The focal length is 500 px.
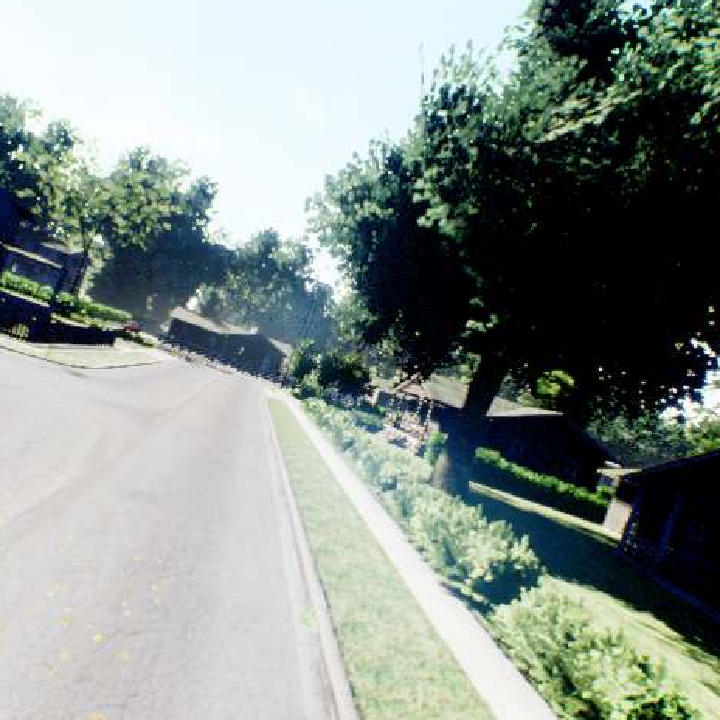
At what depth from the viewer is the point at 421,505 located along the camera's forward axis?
13984 mm

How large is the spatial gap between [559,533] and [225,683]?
75.6ft

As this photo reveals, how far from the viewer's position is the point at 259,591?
7.07 m

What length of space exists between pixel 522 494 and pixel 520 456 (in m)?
4.66

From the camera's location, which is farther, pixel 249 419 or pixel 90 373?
pixel 249 419

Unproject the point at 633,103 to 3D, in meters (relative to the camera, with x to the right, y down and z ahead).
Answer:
(7.32, -6.88, 14.42)

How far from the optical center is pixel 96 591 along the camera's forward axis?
550 centimetres

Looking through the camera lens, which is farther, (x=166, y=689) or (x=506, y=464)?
(x=506, y=464)

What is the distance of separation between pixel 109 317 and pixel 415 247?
6999 cm

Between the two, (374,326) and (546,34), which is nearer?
(546,34)

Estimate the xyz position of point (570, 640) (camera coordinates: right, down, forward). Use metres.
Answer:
(3.18, 4.29, 7.67)

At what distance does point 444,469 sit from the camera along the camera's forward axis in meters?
24.3

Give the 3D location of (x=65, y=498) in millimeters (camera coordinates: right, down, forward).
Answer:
(-4806, 2278, 7636)

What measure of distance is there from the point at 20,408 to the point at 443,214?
15.5 metres

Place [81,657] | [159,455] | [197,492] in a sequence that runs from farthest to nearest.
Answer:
[159,455]
[197,492]
[81,657]

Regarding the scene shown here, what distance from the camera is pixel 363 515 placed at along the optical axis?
13378mm

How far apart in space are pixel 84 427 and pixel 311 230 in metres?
17.9

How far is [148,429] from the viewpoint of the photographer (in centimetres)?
1458

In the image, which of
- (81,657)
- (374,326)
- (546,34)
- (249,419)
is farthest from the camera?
(374,326)

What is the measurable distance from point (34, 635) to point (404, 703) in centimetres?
399

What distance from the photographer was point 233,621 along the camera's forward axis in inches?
237

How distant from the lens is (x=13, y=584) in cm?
504

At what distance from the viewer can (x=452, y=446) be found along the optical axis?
24458mm
